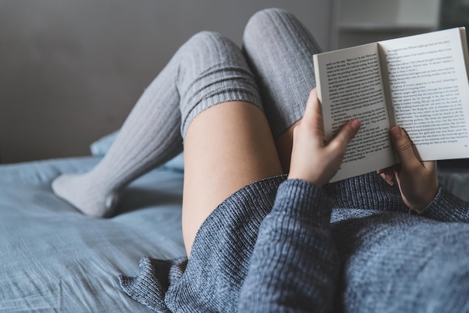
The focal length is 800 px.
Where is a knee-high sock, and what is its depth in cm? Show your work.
Position in the image: (162, 120)
Edge pixels: (74, 205), (237, 48)
Size in the image = √((237 - 74)² + (205 - 48)²) = 226 px
Real size ≈ 46.2 cm
Distance = focal length × real size / size in the image = 800 × 46.2 / 226 = 163.5 cm
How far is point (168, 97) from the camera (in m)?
1.613
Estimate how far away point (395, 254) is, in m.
1.116
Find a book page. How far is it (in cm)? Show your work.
Position in the image: (356, 102)
Edge pixels: (342, 49), (369, 171)
Size in the image = √((369 - 342)² + (171 - 49)²) = 125 px
Real size ≈ 19.2 cm
Distance = focal length × real size / size in the image = 800 × 19.2 / 125 = 122.9 cm
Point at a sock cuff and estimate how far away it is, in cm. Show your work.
Position in the image: (219, 100)
Edge pixels: (182, 117), (256, 90)
Size in the image = √((256 - 182)² + (117 - 90)²) = 79 px
Real size ≈ 14.3 cm
Distance = focal length × real size / size in the image = 800 × 14.3 / 79 = 144.8 cm
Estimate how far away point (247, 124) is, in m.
1.420
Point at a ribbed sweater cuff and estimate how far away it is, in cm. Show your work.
Position in the image: (303, 201)
Edge pixels: (277, 190), (330, 213)
Size in the image = √((330 - 277)² + (213 - 190)²) = 58 px
Real size ≈ 8.5 cm
Distance = focal length × real size / size in the image = 800 × 8.5 / 58 = 117.2 cm
